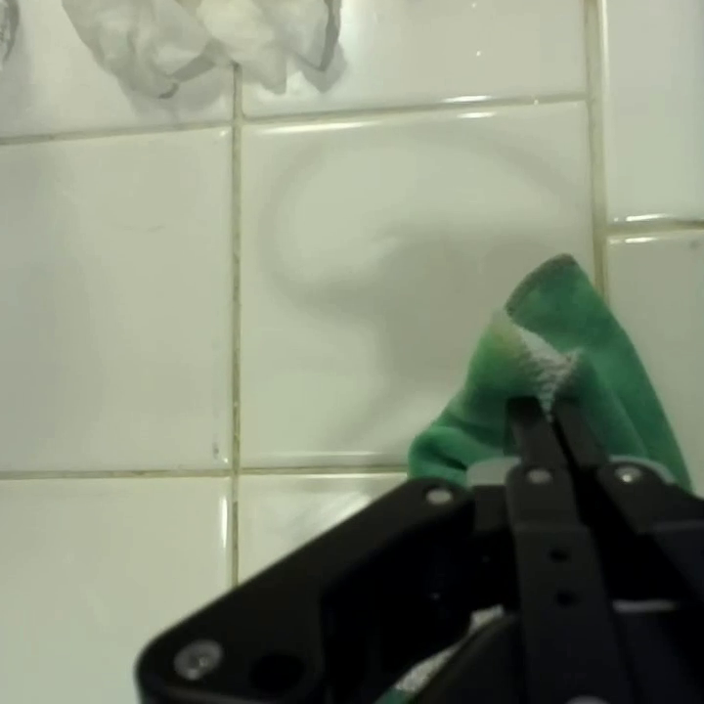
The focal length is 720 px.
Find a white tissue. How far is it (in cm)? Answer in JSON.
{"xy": [155, 40], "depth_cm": 22.5}
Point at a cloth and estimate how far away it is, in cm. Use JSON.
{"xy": [555, 353], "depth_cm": 17.7}
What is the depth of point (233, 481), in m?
0.224
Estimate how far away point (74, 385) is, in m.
0.235
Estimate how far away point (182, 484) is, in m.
0.226
